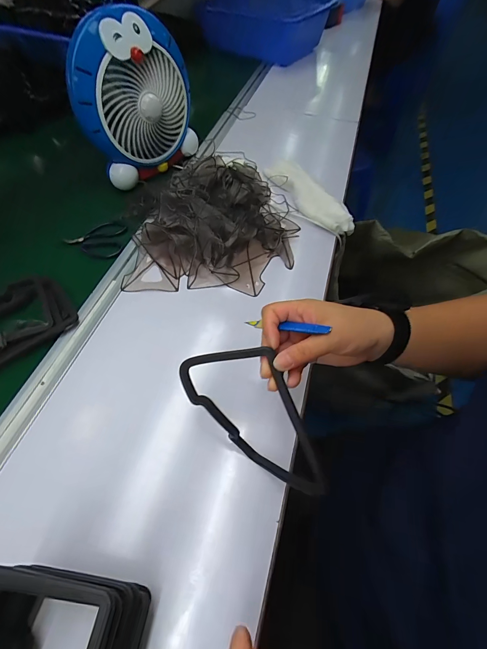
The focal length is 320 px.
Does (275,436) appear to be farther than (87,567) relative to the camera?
Yes

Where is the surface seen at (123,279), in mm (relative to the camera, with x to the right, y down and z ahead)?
(-187, -71, 492)

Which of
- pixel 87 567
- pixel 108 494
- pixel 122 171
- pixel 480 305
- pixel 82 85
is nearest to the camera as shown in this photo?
pixel 87 567

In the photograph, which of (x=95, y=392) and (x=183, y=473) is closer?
(x=183, y=473)

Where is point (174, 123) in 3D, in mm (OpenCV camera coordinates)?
(-133, -386, 603)

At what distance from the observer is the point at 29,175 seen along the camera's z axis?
28.88 inches

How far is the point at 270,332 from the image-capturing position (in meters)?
0.318

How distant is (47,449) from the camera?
1.131ft

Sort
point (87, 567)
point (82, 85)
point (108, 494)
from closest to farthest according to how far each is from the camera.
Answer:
point (87, 567) < point (108, 494) < point (82, 85)

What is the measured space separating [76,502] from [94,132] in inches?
21.76

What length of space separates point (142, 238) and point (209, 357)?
0.293 meters

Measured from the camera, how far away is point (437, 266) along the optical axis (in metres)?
0.919

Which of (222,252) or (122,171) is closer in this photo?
(222,252)

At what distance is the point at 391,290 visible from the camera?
104.8 cm

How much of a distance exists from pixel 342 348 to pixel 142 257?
1.178ft

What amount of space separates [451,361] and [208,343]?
0.300 metres

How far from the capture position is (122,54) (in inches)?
18.98

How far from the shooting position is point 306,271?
1.977 feet

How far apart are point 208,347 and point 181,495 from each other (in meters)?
0.182

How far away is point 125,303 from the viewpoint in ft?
1.518

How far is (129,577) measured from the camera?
0.965 feet

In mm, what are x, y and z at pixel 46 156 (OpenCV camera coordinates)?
(-469, -401, 747)

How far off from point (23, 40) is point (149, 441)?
1.035 metres
